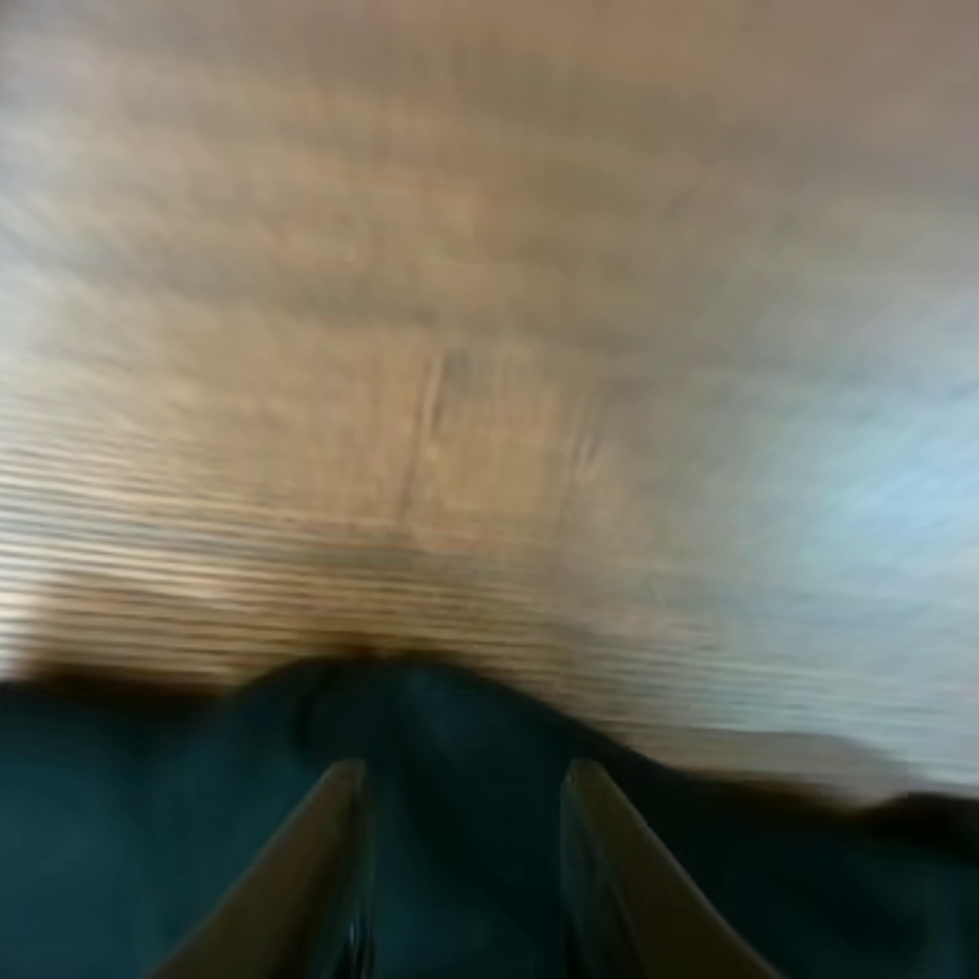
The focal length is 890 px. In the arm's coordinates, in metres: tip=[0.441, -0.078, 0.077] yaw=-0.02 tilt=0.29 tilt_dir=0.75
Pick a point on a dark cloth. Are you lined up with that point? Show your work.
Dark cloth: at (131, 792)
Going straight down, the gripper lands at: (378, 543)
Gap right in the picture ≈ -0.049 m
Gap up in the picture ≈ -0.042 m
Picture right, in the arm's axes = (cos(yaw), sin(yaw)) = (cos(-0.02), sin(-0.02)) = (1.000, -0.020)
Picture up, in the arm's axes = (-sin(yaw), cos(yaw)) = (0.020, 1.000)
Move = gap right × picture right + gap up × picture up = -0.049 × (1.000, -0.020) + (-0.042) × (0.020, 1.000) = (-0.050, -0.041) m
Target = tip + move = (0.441, -0.078) + (-0.050, -0.041) = (0.391, -0.119) m
Distance to move = √((-0.050)² + (-0.041)²) = 0.065 m
Lined up (within 0.02 m)? 0.065 ≥ 0.02, so no
